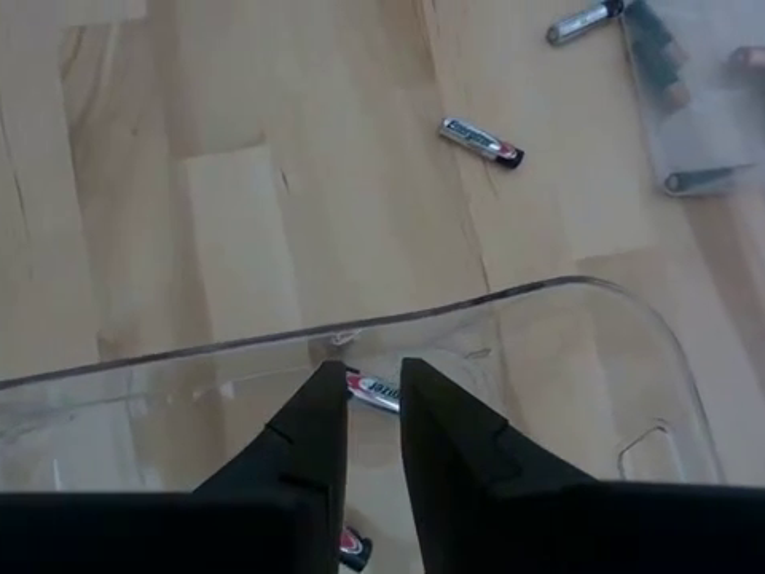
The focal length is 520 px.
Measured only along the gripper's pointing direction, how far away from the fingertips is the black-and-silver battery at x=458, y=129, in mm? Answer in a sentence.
The black-and-silver battery at x=458, y=129 lies ahead of the gripper tips, along the gripper axis, by 172mm.
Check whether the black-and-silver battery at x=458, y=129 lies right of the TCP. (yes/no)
yes
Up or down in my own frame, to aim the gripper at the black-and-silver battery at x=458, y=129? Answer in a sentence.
For pointing at the black-and-silver battery at x=458, y=129, the required vertical shift in the gripper frame is up.
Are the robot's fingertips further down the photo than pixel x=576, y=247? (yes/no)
Yes.
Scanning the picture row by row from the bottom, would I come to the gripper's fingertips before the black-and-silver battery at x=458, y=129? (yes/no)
Yes.
